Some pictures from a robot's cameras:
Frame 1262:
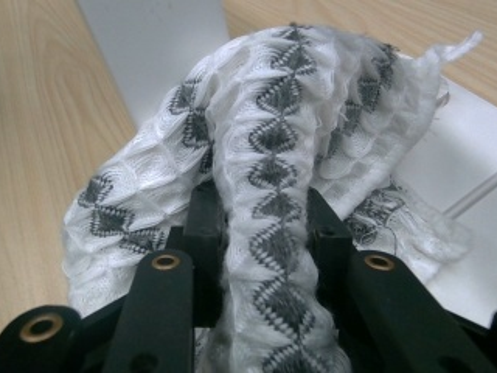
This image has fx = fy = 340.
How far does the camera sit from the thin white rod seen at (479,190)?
About 13.3 cm
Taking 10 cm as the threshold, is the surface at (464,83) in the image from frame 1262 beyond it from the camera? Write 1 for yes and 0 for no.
1
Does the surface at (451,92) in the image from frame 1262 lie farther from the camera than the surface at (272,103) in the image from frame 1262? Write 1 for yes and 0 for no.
1
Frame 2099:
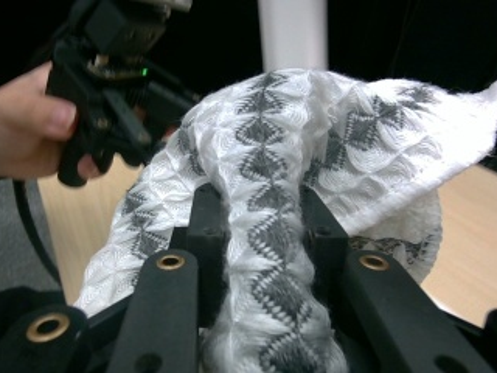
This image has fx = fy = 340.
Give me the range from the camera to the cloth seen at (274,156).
About 8.6 cm
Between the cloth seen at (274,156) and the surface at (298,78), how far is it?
About 2.7 cm
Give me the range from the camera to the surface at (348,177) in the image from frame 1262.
About 10.6 cm
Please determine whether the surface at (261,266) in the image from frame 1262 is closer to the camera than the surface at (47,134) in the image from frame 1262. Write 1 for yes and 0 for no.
1
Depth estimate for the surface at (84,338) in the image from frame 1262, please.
About 5.8 cm
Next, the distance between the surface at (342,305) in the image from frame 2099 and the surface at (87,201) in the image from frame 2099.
About 34.7 cm
